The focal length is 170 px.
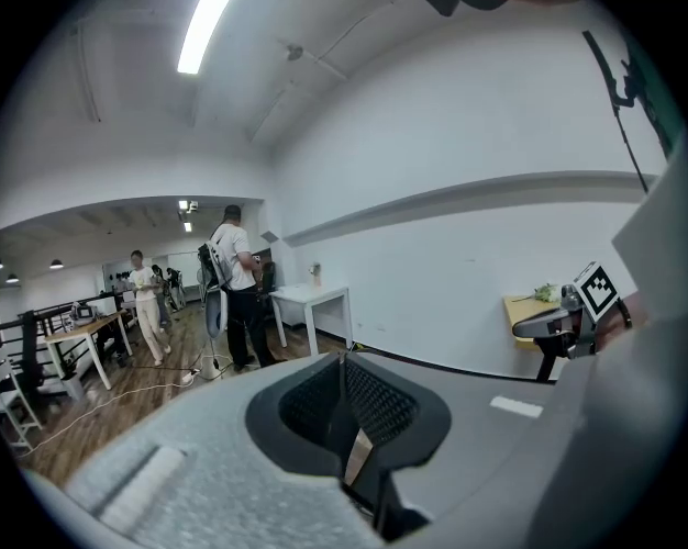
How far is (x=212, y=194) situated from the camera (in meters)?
1.781

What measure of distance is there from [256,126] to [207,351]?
3453mm

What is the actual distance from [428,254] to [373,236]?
544mm

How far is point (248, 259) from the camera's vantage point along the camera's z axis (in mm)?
1397

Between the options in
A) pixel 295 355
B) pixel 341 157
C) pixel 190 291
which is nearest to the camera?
pixel 341 157

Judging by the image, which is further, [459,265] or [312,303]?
[312,303]

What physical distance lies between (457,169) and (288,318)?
2831 mm

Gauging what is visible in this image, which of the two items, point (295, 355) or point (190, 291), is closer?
point (295, 355)

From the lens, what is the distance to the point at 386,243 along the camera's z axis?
1.477m

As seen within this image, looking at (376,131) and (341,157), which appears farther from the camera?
(341,157)

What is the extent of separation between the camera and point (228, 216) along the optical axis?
144.3 centimetres

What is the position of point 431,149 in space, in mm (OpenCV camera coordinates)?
(620, -881, 930)

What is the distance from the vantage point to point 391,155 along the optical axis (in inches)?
44.59

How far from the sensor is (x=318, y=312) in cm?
233.8

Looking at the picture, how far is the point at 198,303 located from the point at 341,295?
21.643ft

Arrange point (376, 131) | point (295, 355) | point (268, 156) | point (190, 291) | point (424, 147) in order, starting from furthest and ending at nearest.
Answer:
point (190, 291) > point (268, 156) > point (295, 355) > point (376, 131) > point (424, 147)

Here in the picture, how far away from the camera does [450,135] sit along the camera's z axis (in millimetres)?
819

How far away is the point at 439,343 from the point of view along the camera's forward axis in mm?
1252

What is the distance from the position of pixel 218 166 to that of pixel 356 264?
2415 mm

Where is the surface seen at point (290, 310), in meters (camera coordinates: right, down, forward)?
(-0.883, 0.595, 2.648)

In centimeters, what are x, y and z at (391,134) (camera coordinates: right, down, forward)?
(39.3, -114.4, 108.7)

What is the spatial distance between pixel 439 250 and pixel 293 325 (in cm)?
238.1

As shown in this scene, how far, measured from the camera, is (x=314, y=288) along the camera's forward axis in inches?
79.10
